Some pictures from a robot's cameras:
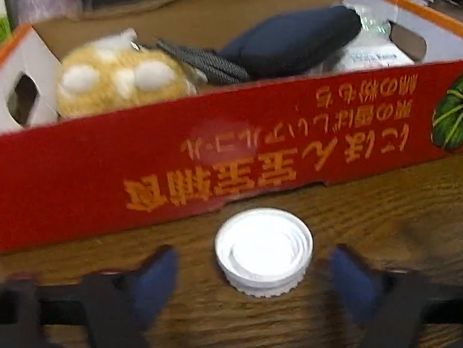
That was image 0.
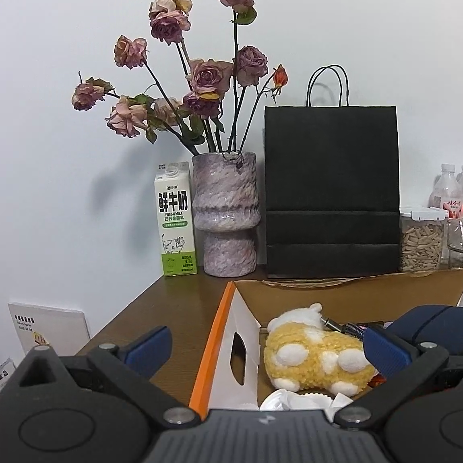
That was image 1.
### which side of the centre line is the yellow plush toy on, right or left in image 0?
left

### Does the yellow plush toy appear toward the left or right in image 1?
right

